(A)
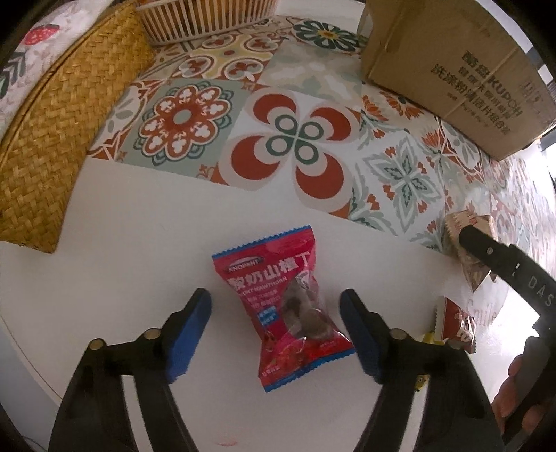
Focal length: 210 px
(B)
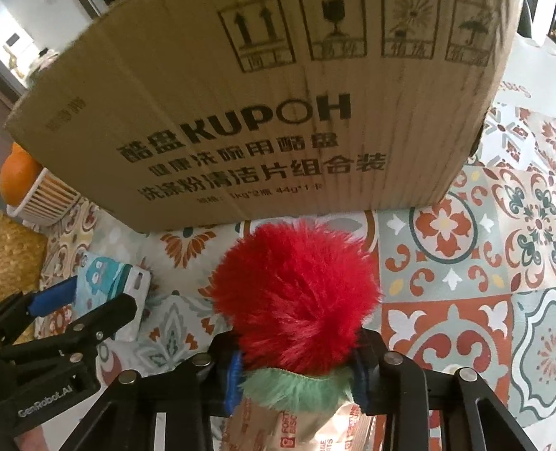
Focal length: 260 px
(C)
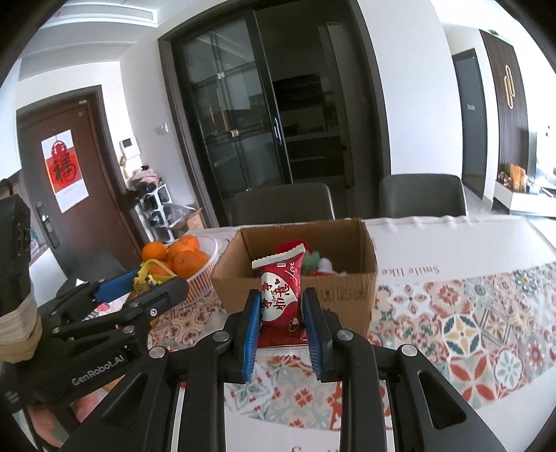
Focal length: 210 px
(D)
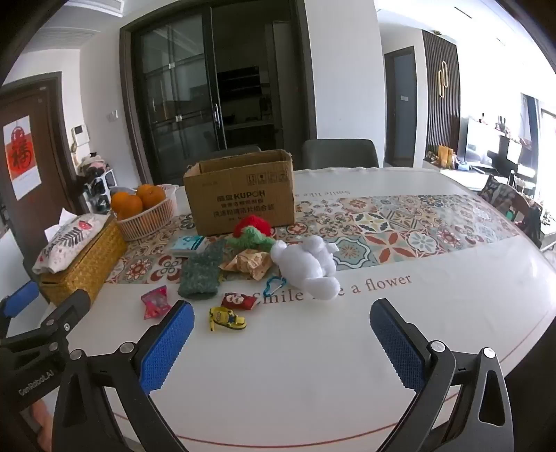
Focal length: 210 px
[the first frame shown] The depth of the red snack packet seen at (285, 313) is 3.8 inches.
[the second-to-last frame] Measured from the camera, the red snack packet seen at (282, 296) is 4.3 inches away.
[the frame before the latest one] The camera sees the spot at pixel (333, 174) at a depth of 122.2 inches.
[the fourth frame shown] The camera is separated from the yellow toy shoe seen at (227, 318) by 10.8 inches.
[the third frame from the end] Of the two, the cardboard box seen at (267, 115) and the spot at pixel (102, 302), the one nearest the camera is the cardboard box seen at (267, 115).
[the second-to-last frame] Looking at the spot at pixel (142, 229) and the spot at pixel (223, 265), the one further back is the spot at pixel (142, 229).
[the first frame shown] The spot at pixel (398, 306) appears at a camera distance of 4.9 inches.
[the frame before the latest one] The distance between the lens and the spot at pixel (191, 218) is 67.8 inches.
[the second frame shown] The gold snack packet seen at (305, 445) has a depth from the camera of 3.5 inches.
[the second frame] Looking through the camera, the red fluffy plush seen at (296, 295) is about 3.1 inches away.
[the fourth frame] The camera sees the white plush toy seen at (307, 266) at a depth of 12.3 inches.
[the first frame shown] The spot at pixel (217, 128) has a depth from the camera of 5.5 inches.
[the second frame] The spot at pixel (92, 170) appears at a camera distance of 4.4 inches.
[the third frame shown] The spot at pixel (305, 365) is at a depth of 11.8 inches.
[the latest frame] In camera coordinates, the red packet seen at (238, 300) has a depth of 11.9 inches.
